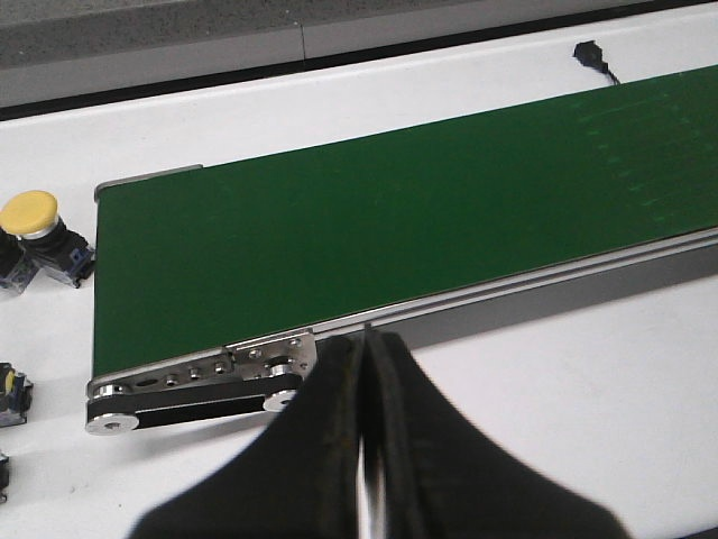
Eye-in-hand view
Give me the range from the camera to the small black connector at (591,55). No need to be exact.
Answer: approximately 0.57 meters
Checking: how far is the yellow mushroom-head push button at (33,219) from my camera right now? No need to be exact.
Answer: approximately 0.38 meters
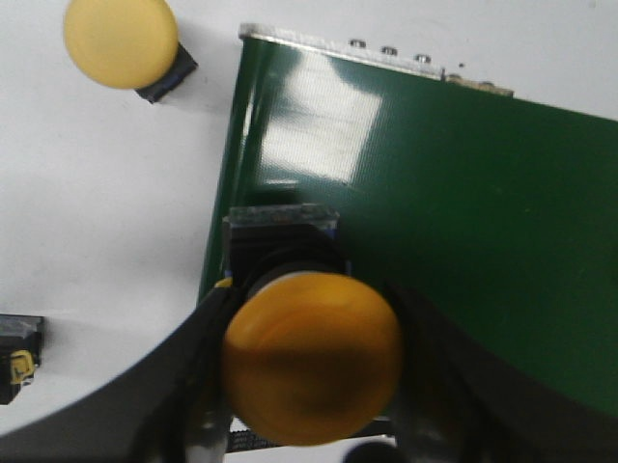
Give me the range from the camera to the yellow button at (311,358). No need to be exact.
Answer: approximately 0.09 meters
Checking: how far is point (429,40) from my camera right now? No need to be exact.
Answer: approximately 0.26 meters
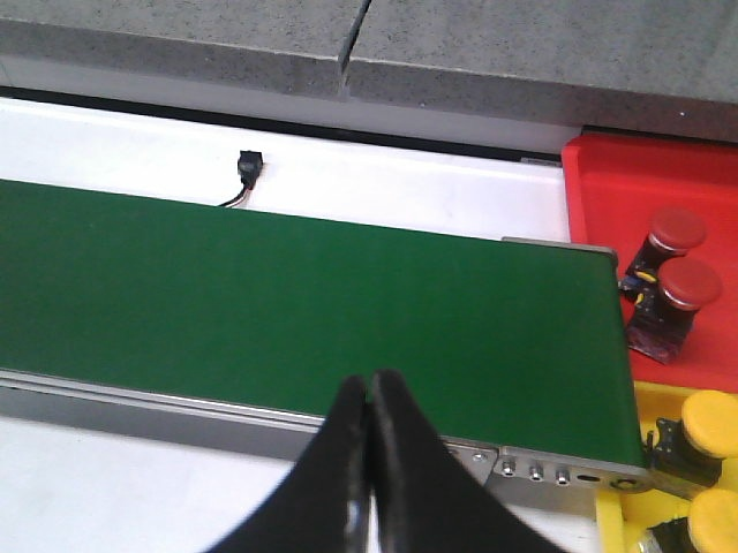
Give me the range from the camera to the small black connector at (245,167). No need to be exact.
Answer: approximately 0.52 meters
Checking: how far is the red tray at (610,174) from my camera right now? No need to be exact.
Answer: approximately 0.53 meters
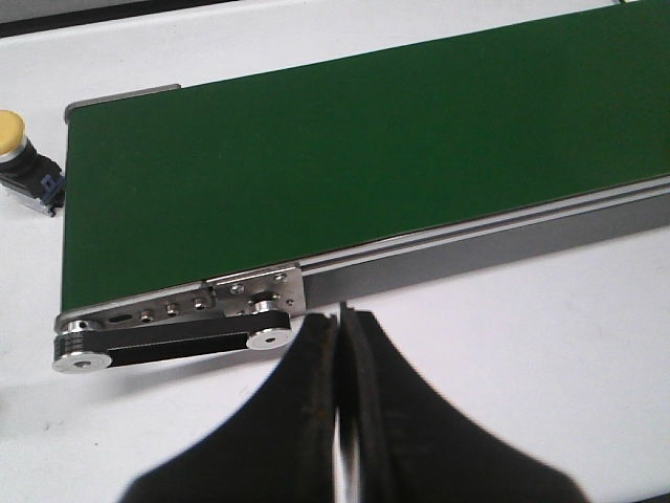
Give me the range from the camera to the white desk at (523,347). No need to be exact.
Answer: approximately 0.33 meters
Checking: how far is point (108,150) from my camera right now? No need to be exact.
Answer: approximately 0.33 meters
